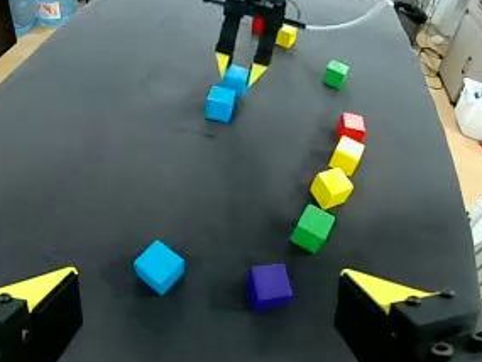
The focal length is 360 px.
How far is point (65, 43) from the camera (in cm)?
55.8
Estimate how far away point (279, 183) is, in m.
0.387
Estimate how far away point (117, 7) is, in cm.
65.9
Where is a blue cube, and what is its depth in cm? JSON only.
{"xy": [159, 268], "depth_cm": 27.9}
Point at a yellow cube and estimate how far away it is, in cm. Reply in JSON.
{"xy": [332, 186], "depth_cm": 35.1}
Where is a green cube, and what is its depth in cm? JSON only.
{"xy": [313, 229], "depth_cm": 31.5}
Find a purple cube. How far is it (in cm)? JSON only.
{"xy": [268, 281], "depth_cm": 27.6}
